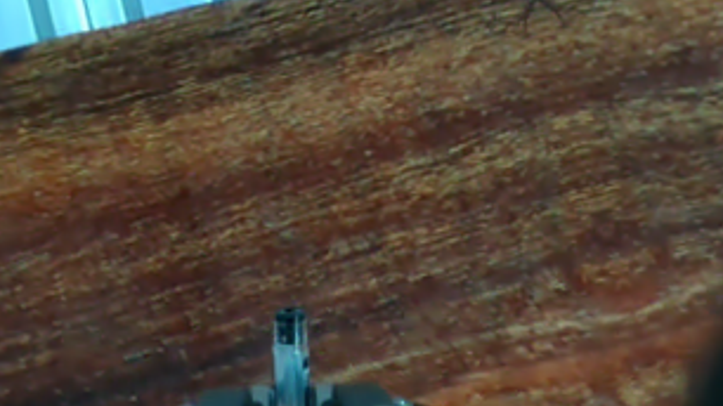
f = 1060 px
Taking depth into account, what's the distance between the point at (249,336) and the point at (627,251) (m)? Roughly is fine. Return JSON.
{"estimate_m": 0.18}

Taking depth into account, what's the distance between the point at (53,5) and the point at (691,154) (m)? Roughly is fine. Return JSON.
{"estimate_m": 0.30}

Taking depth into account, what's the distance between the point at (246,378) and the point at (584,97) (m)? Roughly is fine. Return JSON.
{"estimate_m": 0.20}

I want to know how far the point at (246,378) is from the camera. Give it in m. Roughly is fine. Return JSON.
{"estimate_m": 0.47}

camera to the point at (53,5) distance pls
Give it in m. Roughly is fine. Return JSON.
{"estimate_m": 0.47}

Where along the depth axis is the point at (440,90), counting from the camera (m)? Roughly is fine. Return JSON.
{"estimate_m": 0.49}

